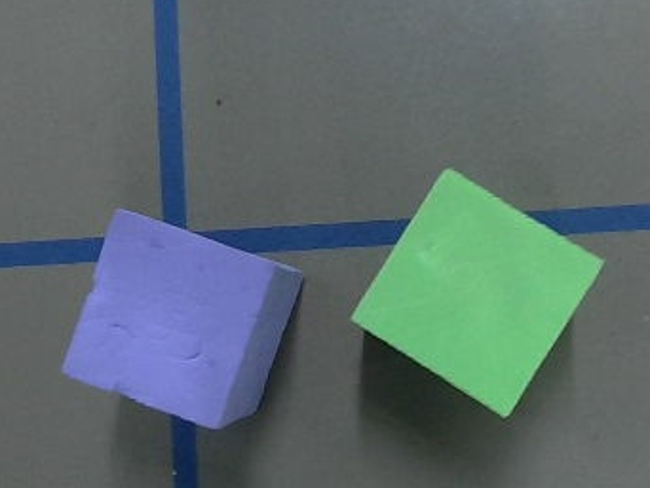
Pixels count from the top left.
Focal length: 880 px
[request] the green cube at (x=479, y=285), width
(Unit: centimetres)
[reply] 5.9 centimetres.
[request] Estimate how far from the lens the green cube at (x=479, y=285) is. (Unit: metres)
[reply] 0.281 metres.
